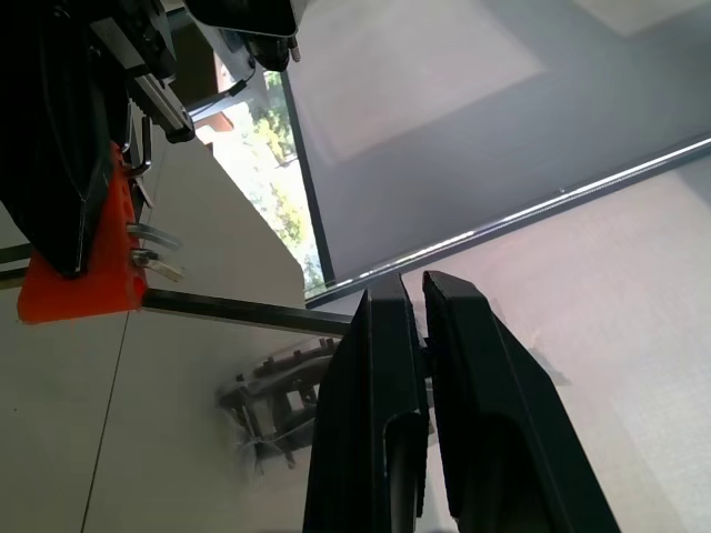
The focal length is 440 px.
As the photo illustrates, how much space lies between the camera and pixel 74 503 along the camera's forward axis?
26.4 cm

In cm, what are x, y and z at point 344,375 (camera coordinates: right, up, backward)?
(-0.1, -1.7, -6.9)

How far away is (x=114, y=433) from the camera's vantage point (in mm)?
313

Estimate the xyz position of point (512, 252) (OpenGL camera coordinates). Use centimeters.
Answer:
(28.3, 2.4, -76.7)

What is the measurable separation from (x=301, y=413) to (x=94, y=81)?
387 mm

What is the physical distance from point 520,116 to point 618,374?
520mm

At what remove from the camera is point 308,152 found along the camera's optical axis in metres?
1.03

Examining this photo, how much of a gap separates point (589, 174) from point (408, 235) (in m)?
0.34

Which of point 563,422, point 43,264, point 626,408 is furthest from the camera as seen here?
point 626,408

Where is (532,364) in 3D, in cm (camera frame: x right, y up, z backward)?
(2.9, -1.6, -6.9)

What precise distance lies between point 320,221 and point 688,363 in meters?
0.68

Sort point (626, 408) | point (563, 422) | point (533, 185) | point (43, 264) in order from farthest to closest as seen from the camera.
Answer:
point (533, 185), point (626, 408), point (43, 264), point (563, 422)

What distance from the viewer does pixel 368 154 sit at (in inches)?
38.19

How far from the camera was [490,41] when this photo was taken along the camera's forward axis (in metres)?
0.97

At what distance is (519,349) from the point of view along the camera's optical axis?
0.233ft

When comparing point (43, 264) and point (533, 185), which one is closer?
point (43, 264)

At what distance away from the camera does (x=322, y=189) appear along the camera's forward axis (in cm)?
98.2

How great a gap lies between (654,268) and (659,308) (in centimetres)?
6.8

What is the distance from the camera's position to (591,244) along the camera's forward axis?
28.66 inches

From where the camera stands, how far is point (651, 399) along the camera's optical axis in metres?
0.60

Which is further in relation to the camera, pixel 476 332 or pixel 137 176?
pixel 137 176

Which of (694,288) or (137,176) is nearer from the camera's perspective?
(137,176)

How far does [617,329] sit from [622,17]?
2.165 feet
